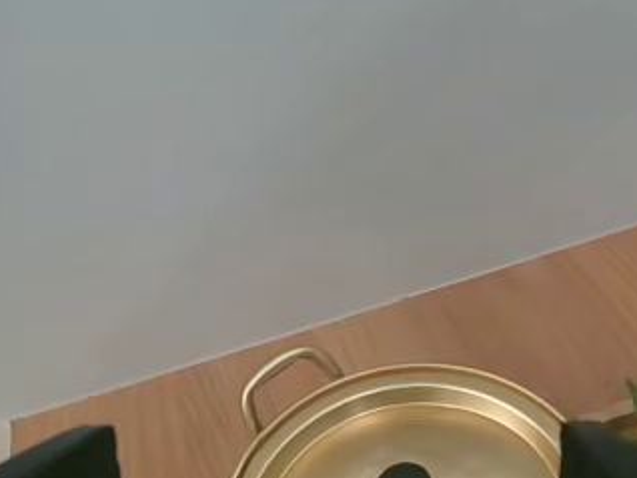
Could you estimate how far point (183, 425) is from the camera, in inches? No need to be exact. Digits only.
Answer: 17
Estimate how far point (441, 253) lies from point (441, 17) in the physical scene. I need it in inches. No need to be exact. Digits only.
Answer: 7
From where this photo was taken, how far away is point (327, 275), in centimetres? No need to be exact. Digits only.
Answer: 52
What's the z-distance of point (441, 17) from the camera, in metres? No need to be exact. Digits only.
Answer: 0.41
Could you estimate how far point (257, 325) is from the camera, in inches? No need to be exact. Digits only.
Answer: 21
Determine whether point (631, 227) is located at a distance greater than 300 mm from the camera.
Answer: yes
